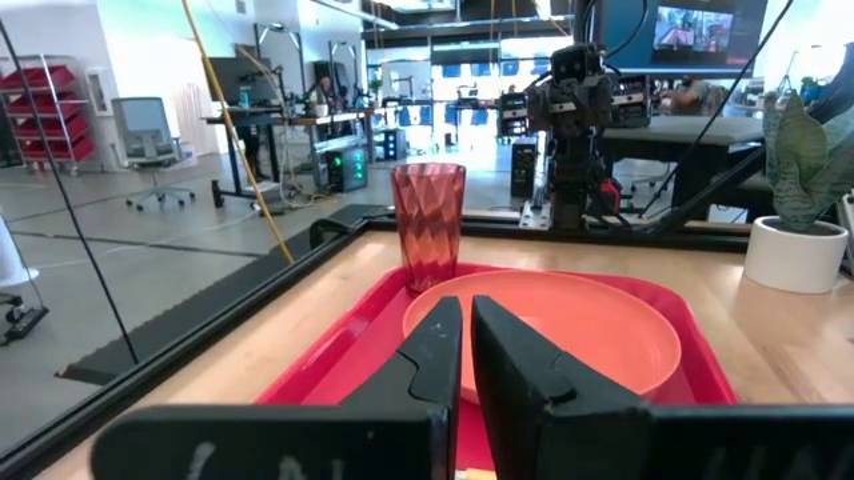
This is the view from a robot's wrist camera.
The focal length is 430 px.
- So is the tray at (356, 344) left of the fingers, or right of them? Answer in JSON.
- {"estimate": "left"}
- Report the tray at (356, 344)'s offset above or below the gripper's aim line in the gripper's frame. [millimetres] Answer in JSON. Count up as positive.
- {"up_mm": -192}
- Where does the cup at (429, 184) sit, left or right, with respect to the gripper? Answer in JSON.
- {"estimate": "left"}
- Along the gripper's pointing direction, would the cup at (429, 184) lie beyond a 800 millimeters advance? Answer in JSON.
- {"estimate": false}
